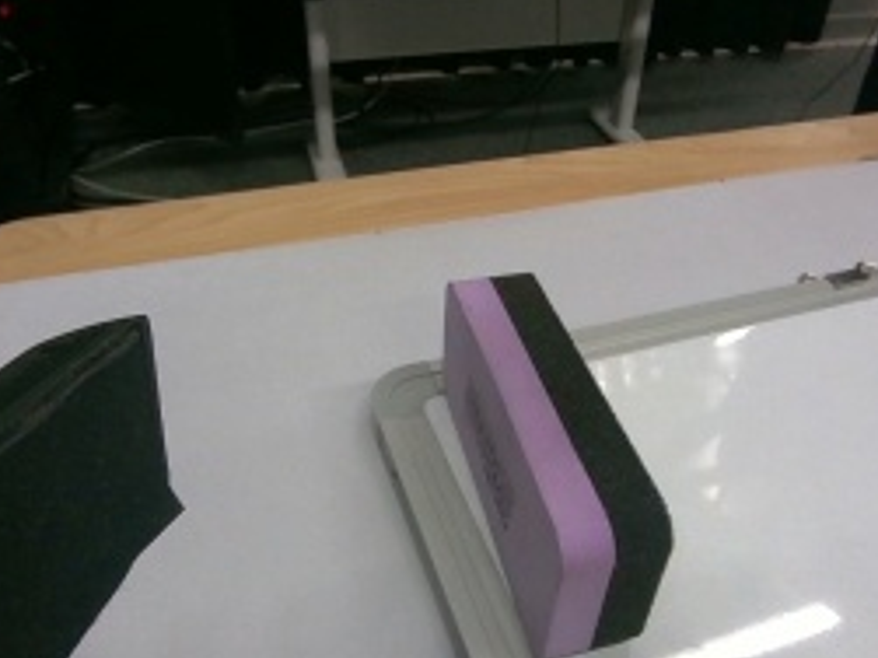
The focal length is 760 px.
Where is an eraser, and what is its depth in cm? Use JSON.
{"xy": [568, 491], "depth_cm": 17.4}
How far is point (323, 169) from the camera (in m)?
1.69
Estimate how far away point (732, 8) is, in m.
2.38
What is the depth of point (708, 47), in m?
2.45
